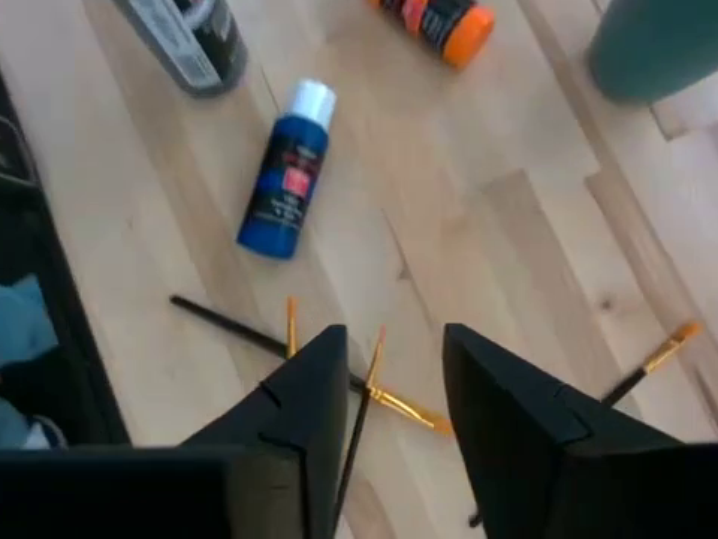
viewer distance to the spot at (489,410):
8cm
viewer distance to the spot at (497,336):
28cm
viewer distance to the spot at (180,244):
29cm
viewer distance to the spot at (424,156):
29cm
